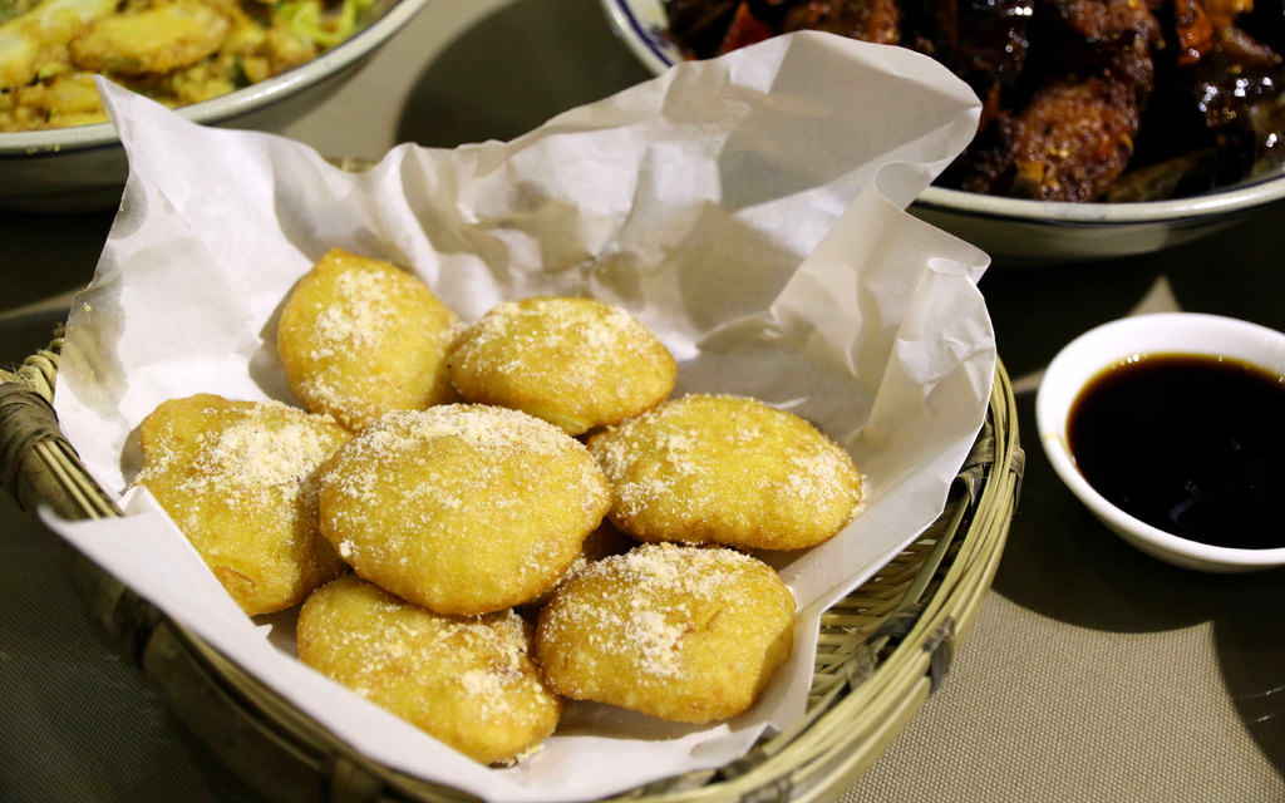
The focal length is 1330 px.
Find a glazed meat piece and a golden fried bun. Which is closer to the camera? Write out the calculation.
Glazed meat piece: at (1063, 138), depth ≈ 34.7 cm
Golden fried bun: at (462, 505), depth ≈ 26.0 cm
Comparison: 26.0 < 34.7
Answer: golden fried bun
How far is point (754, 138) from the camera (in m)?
0.32
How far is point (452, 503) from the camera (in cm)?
25.9
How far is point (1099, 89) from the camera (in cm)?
35.4
